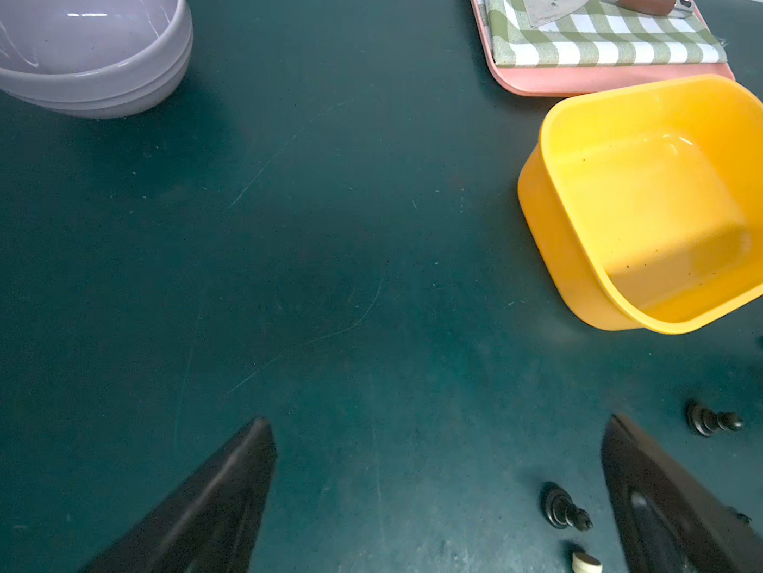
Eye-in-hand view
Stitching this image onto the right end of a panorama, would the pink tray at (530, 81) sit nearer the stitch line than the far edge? no
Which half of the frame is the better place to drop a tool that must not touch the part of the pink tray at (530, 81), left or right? left
